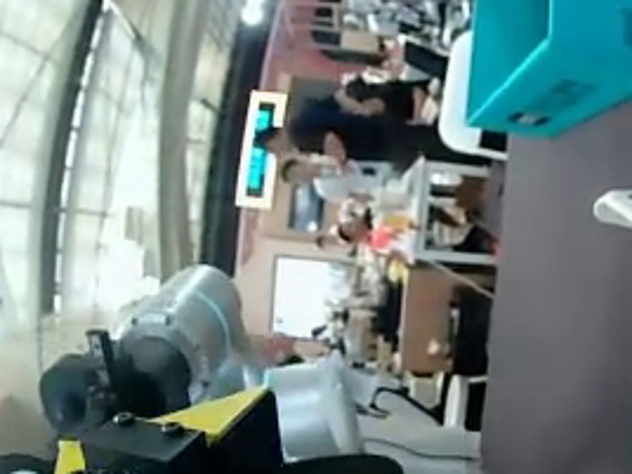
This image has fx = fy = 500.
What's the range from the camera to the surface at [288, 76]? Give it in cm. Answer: 661.4 cm
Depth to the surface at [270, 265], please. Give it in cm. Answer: 666.1 cm
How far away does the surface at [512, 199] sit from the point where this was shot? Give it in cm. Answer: 89.0 cm
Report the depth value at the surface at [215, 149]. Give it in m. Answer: 6.901 m
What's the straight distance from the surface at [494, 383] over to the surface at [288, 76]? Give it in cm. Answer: 625.5 cm
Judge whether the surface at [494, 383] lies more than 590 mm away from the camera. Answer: yes
